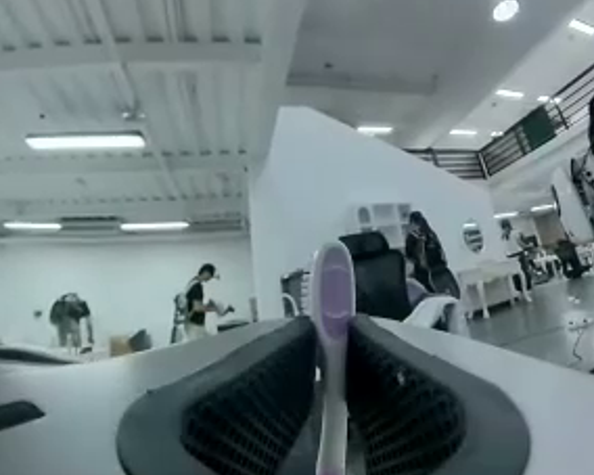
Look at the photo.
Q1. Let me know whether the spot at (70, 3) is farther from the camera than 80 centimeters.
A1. yes

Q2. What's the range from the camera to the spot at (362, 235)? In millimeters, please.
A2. The depth is 2061 millimeters.

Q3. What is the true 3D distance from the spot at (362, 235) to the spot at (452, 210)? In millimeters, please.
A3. Best guess: 3605 millimeters.

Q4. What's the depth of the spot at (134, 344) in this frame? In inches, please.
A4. Looks like 189.0 inches.

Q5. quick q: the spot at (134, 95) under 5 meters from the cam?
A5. yes

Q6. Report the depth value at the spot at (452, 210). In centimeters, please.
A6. It's about 491.5 centimeters away.

